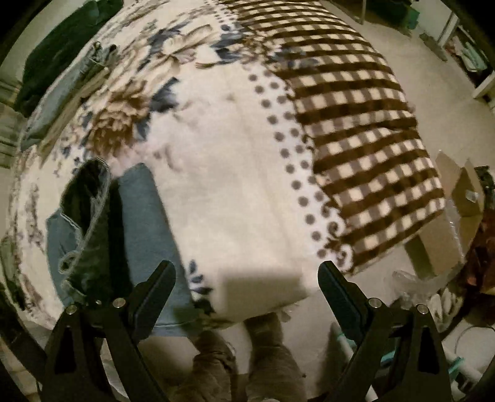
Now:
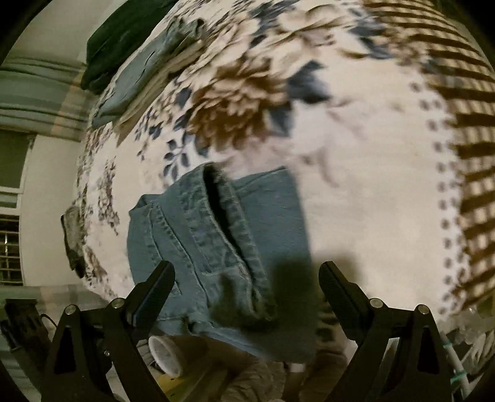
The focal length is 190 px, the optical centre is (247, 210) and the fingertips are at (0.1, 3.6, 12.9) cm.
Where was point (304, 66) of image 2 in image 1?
[165, 84]
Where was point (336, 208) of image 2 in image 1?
[180, 188]
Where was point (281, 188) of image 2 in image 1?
[139, 180]
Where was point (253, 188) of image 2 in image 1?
[122, 184]
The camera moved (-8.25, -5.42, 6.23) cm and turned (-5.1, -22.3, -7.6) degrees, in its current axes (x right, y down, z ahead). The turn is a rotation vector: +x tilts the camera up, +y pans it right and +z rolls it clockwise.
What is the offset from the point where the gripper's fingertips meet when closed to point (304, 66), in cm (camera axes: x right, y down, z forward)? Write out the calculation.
In image 1: (165, 84)
Lens distortion: too large to triangulate
Depth by eye ≈ 18.9 cm
Right of the camera ≈ 7.5 cm
Down from the camera ≈ -19.0 cm
Offset = (right, down, depth) − fingertips = (7.5, -19.0, 18.9) − (0.1, 3.6, 12.9) = (7.4, -22.6, 6.0) cm
Between the fingers? no
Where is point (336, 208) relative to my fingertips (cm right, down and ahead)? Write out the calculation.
In image 1: (180, 188)
Lens distortion: too large to triangulate
Depth by eye ≈ 18.3 cm
Right of the camera ≈ 9.3 cm
Down from the camera ≈ -0.2 cm
Offset = (right, down, depth) − fingertips = (9.3, -0.2, 18.3) − (0.1, 3.6, 12.9) = (9.2, -3.8, 5.4) cm
Between the fingers? no
